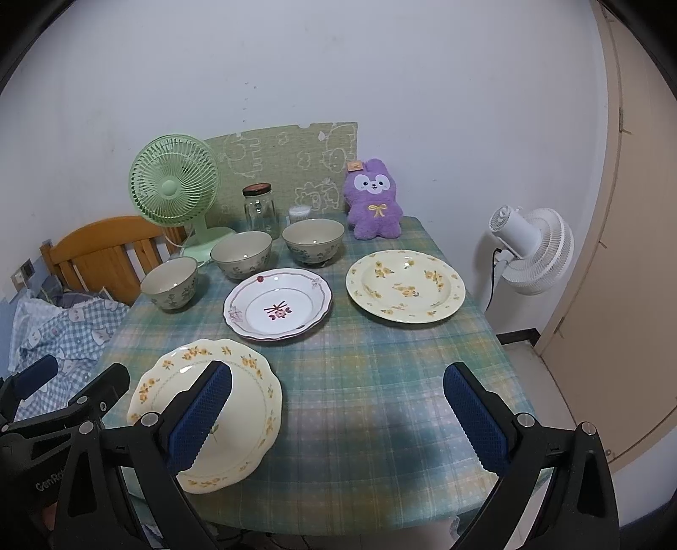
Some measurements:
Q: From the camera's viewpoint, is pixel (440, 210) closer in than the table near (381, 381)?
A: no
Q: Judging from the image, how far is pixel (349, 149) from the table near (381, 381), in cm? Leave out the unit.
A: 59.2
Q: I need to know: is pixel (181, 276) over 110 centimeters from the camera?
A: no
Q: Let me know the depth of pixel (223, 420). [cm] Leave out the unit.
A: 27.1
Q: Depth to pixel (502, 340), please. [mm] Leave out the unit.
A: 1188
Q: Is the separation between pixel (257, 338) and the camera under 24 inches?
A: yes
